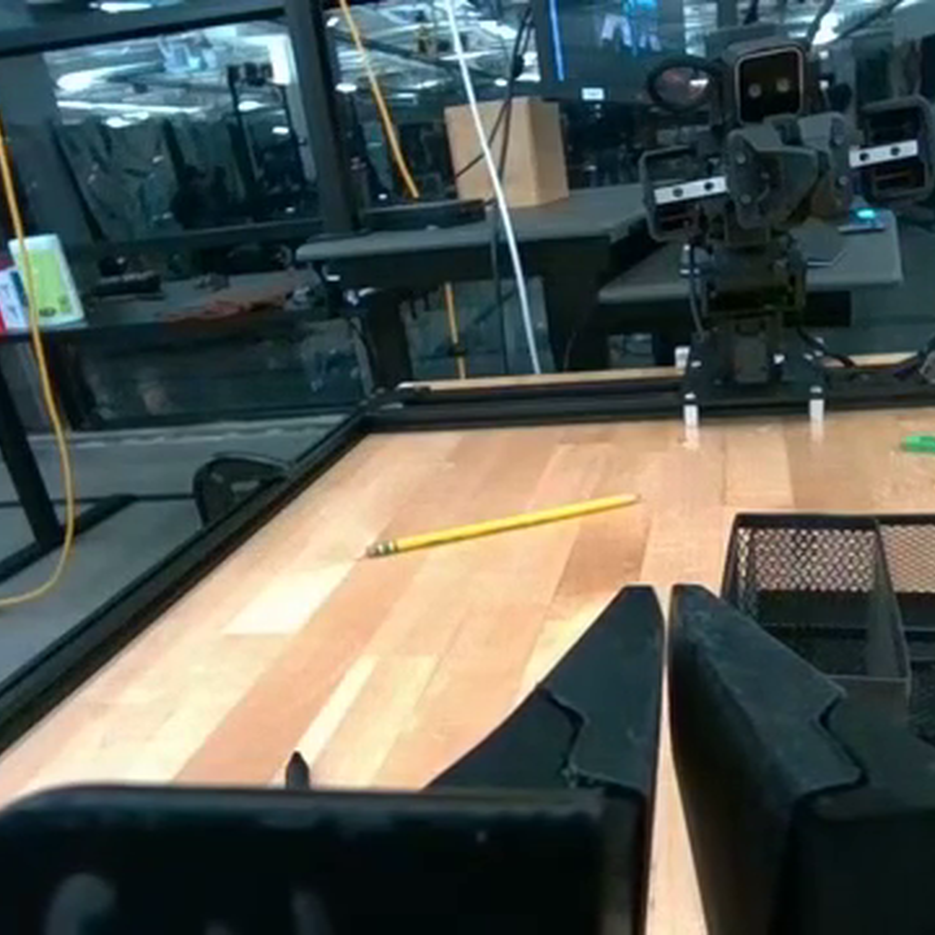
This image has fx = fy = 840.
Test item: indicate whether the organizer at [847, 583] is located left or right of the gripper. right
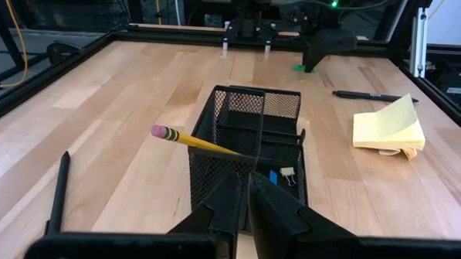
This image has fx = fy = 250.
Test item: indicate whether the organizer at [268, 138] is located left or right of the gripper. right
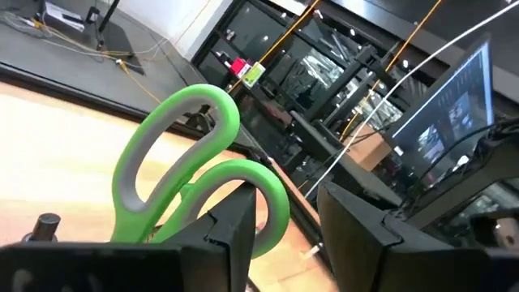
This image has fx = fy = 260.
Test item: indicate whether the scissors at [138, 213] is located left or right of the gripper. left
